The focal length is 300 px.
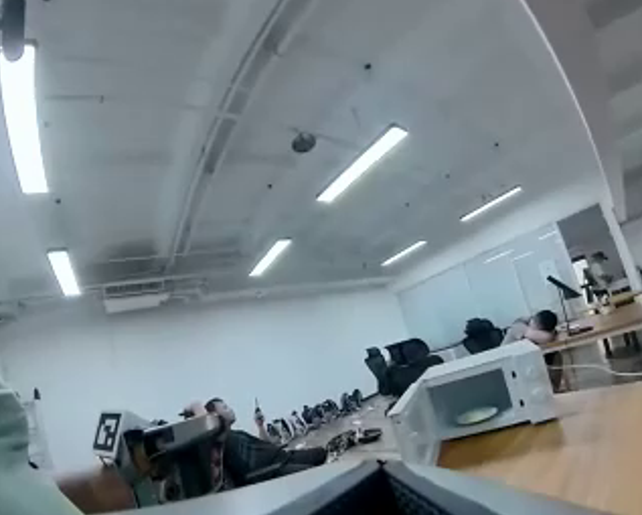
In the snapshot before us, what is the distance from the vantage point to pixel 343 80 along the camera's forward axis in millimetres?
2986

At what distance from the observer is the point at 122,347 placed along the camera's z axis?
15.343 ft

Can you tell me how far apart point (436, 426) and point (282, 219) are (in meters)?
4.781

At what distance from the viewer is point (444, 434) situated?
0.905m

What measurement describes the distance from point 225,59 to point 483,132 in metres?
3.664

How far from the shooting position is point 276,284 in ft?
19.879

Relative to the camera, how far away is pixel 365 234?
6.991 meters

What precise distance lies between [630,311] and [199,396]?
5.939 m

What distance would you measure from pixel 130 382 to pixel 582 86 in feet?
20.415

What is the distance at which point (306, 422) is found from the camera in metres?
5.253

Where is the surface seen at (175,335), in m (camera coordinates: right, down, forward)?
(-2.574, 1.262, 5.178)

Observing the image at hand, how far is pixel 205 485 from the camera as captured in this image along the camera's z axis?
331mm

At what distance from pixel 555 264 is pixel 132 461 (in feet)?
20.477

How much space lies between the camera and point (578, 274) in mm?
4381

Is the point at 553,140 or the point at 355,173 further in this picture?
the point at 553,140

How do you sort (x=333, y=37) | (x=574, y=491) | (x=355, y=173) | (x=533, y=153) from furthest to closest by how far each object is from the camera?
(x=533, y=153) → (x=355, y=173) → (x=333, y=37) → (x=574, y=491)

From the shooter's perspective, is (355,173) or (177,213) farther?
(177,213)

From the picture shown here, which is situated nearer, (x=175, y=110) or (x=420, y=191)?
(x=175, y=110)

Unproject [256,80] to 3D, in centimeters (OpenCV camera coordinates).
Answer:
(-57.2, -147.8, 253.0)

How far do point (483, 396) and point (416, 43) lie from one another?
10.194 feet

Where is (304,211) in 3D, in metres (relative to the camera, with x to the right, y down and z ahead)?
(-0.282, -0.778, 5.390)

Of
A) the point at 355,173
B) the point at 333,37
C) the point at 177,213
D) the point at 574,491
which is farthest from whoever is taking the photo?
the point at 177,213

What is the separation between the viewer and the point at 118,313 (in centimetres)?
489.3
